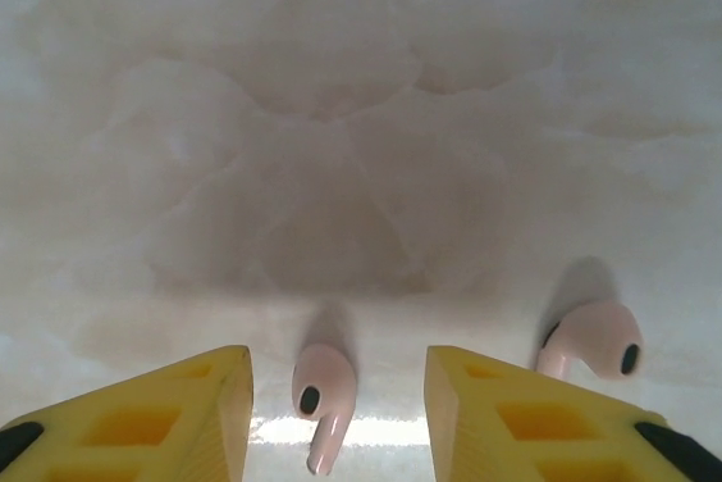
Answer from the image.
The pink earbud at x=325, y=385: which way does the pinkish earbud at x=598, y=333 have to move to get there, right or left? Left.
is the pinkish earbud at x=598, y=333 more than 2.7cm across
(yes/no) No.
